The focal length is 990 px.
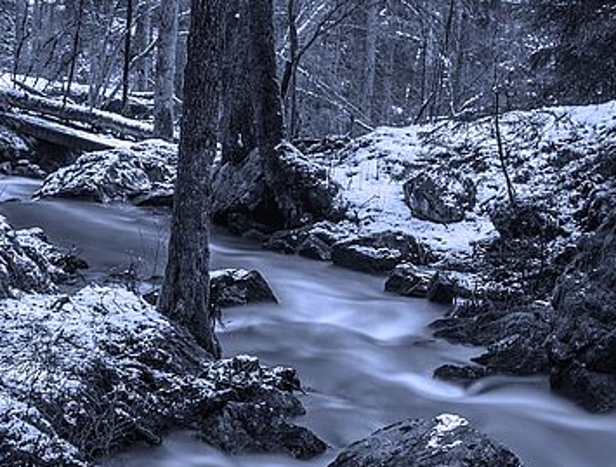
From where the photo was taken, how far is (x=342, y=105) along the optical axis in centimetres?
2907

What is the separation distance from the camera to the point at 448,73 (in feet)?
93.5

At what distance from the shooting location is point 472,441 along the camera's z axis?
487 cm

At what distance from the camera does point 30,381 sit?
559cm

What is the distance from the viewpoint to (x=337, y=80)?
112 ft

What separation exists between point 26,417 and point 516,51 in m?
29.3

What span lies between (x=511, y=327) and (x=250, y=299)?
2.70m

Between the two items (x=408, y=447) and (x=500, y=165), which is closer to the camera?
(x=408, y=447)

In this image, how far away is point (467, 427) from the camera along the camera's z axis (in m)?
5.05

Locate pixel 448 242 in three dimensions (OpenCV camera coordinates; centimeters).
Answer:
(176, 11, 1240)

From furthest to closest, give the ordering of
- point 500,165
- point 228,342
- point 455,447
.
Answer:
point 500,165, point 228,342, point 455,447

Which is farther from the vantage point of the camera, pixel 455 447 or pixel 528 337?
pixel 528 337

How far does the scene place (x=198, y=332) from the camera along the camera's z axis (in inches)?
281

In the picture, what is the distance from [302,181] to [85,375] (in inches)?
315

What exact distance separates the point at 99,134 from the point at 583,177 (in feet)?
35.8

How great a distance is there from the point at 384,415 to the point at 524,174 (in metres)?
6.47

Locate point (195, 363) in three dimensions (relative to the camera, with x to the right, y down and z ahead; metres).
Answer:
(-0.74, 0.87, 6.67)

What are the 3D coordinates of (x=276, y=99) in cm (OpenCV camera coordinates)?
(-39, -178, 1370)

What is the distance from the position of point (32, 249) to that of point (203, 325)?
6.00 ft

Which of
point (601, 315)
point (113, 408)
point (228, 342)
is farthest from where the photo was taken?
point (228, 342)

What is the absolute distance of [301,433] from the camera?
20.6 feet

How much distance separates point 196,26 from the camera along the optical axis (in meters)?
6.60

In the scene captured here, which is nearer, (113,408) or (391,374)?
(113,408)
